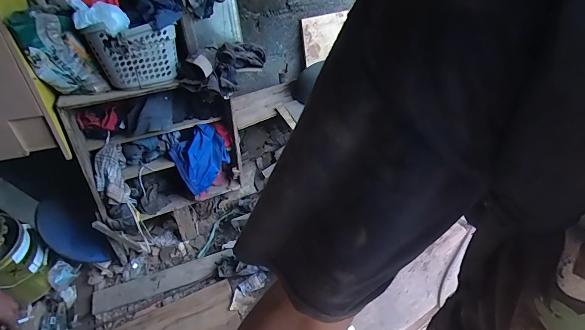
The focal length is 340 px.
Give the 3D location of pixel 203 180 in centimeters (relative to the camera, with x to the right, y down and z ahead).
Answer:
(-38.6, 6.9, 147.5)

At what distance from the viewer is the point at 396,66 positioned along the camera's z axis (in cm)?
16.3

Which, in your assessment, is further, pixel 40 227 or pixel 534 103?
pixel 40 227

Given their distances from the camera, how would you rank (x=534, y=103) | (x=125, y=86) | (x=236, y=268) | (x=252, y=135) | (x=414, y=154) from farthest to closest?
(x=252, y=135) → (x=236, y=268) → (x=125, y=86) → (x=414, y=154) → (x=534, y=103)

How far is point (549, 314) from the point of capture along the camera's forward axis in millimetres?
243

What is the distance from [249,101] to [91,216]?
95.9 cm

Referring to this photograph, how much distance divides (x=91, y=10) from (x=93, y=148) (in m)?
0.544

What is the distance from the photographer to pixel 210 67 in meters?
1.216

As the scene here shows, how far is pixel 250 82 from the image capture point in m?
1.828

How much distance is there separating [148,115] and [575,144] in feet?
4.700

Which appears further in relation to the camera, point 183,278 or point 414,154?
point 183,278

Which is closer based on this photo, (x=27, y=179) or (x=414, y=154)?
(x=414, y=154)

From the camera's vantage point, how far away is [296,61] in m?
1.872

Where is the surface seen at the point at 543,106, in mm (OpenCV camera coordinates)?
(113, -26, 152)

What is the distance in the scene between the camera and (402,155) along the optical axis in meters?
0.189

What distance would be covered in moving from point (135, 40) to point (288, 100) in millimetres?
697

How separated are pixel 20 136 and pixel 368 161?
134.5 centimetres

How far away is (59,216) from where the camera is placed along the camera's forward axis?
1.597 metres

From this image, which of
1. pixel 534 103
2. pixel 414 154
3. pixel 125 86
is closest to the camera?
pixel 534 103

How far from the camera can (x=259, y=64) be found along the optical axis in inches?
55.16

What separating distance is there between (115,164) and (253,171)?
2.083 ft

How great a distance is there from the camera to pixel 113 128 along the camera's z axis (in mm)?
1377

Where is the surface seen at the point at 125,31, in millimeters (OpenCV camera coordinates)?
(-551, -440, 1118)
